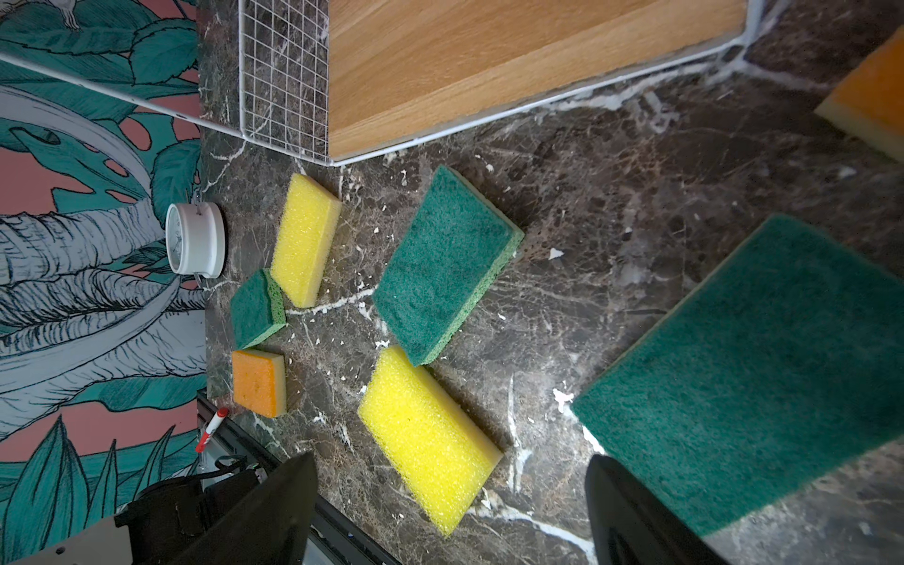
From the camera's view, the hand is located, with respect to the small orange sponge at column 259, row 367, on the right.
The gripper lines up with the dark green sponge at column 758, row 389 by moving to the right.
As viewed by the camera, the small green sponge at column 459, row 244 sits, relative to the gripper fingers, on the right.
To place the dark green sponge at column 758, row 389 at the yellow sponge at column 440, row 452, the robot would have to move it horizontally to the left in the image.
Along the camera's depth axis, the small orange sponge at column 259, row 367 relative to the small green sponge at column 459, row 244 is farther.
